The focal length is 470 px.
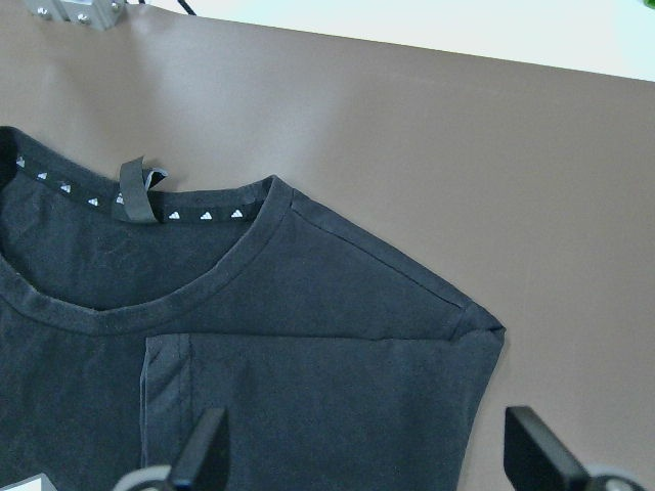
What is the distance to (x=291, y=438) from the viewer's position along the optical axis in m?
0.253

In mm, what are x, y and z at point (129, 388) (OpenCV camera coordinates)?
(-112, 82, 267)

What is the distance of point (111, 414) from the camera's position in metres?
0.261

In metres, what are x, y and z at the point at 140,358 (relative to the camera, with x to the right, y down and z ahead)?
(-0.109, 0.066, 0.274)

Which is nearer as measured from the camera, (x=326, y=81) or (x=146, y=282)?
(x=146, y=282)

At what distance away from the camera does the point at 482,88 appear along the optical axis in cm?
35.9

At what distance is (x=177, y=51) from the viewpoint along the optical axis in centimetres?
38.6

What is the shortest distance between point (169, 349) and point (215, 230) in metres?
0.081

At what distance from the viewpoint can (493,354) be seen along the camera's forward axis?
0.272 metres

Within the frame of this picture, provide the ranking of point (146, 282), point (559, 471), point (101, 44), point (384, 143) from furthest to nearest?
point (101, 44), point (384, 143), point (146, 282), point (559, 471)

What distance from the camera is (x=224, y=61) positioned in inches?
14.83

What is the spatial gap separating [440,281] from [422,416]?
82mm

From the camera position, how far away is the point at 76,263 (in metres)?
0.301

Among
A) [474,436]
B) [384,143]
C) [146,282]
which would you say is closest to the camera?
[474,436]

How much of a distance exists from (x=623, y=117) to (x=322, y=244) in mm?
245

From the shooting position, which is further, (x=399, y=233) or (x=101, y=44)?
(x=101, y=44)

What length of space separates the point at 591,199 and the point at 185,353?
28.3 cm

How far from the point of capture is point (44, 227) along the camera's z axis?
312 mm

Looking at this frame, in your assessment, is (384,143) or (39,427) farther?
(384,143)

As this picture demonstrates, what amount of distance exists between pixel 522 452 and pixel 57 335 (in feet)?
0.863

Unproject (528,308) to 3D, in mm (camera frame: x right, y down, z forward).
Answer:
(122, 39, 289)

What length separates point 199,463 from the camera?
0.105 m

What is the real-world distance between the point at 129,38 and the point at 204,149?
135 millimetres
